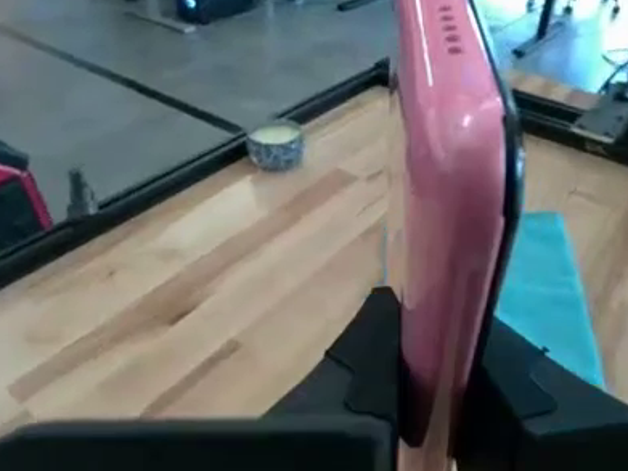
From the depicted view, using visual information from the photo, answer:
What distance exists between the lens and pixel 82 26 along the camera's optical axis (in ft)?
12.35

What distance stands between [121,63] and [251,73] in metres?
0.80

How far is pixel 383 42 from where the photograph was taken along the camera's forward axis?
333.3 centimetres

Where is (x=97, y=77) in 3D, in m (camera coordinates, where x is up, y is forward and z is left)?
(0.881, 3.043, 1.197)

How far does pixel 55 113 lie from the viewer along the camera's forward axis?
2.71 metres

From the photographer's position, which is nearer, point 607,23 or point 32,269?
point 32,269

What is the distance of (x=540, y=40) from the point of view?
3.28 meters

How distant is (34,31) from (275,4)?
5.486ft

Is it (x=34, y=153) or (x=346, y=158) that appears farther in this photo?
(x=34, y=153)

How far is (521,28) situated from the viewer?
347.8 centimetres

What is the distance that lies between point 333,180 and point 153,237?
0.19 m

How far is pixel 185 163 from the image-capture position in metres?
0.57

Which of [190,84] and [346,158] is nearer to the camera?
[346,158]

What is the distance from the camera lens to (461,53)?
63 millimetres

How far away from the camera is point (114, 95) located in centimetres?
285.8

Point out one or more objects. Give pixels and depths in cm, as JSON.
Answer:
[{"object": "pink-backed phone", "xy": [450, 145], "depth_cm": 5.4}]

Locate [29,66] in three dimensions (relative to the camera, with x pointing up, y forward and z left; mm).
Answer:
(989, 3228, 1648)

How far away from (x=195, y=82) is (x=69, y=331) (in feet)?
9.01
